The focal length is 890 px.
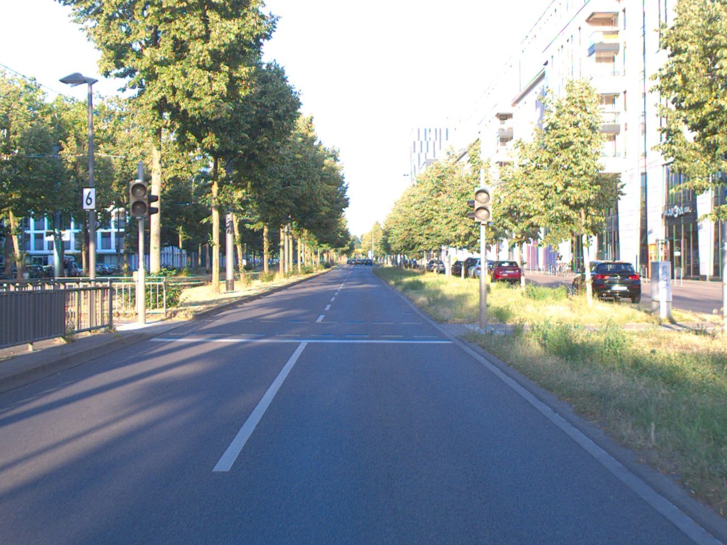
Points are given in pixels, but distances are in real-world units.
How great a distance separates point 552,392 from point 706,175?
6.44m

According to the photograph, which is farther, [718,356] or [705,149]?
[705,149]

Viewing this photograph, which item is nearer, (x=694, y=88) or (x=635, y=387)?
(x=635, y=387)

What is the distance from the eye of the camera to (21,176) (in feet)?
142

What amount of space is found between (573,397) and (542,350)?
16.1 ft

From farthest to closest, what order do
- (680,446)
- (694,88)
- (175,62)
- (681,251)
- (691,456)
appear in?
(681,251) → (175,62) → (694,88) → (680,446) → (691,456)

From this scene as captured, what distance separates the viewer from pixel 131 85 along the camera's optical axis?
24726 millimetres

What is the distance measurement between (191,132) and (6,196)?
71.1 feet

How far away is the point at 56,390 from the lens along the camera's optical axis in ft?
34.8

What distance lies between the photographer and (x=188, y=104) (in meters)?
22.5

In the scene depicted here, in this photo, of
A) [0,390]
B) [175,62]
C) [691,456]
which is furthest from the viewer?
[175,62]

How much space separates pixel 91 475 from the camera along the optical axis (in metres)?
6.42

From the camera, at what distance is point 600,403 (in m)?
8.93

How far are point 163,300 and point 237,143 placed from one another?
1017 centimetres

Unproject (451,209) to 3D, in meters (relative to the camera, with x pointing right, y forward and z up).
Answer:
(5.36, 54.17, 3.66)

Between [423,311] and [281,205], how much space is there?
27585 millimetres

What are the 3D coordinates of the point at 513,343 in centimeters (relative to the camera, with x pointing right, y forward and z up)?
(263, 1562, -119)

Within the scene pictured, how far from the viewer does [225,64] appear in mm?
22981

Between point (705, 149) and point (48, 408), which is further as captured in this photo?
point (705, 149)

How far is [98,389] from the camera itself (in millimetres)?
10782

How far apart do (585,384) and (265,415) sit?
12.4 feet

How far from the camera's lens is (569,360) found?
12330 millimetres

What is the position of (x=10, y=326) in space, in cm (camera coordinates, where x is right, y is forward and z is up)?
(-483, 1230, -70)
